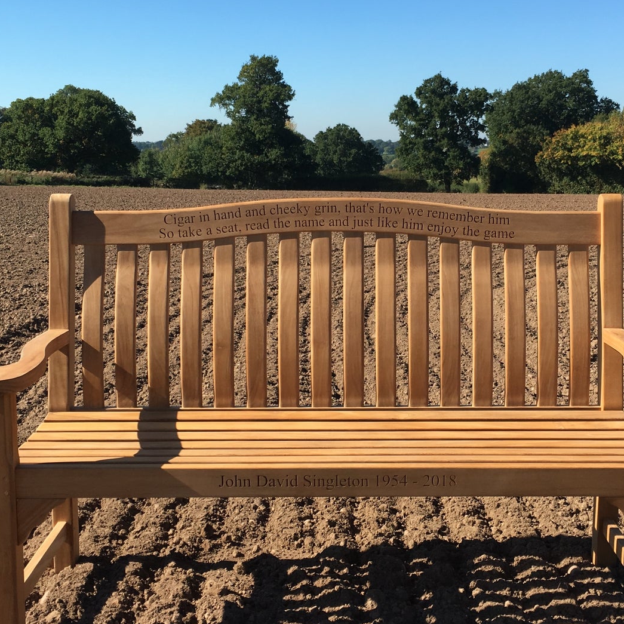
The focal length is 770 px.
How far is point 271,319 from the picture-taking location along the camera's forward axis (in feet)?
22.3

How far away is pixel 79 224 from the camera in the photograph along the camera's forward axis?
9.43 feet

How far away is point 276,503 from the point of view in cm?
358

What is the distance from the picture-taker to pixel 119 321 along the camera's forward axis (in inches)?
113

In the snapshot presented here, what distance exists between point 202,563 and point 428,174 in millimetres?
50826

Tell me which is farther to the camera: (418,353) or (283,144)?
(283,144)

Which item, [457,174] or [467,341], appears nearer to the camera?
[467,341]

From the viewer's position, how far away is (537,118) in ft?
207

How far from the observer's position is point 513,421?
107 inches

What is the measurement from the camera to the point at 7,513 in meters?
2.36

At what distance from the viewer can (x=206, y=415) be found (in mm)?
2829

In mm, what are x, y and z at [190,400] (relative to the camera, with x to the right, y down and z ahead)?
(-465, 337, 2961)

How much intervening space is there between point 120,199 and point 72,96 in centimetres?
4488

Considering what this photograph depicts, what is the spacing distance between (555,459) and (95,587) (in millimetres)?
1695

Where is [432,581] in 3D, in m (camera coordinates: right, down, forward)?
(0.44, 0.99, 2.84)

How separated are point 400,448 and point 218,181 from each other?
5119 centimetres

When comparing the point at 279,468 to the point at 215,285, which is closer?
the point at 279,468

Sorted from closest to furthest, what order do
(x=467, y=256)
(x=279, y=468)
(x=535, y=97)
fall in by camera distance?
1. (x=279, y=468)
2. (x=467, y=256)
3. (x=535, y=97)

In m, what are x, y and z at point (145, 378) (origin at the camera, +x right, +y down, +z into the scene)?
(-1.16, 0.46, 5.43)

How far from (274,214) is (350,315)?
0.48 meters

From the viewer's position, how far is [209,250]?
10.8 meters

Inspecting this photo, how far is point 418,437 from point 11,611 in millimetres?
1388

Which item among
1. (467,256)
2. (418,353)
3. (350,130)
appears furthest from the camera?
(350,130)
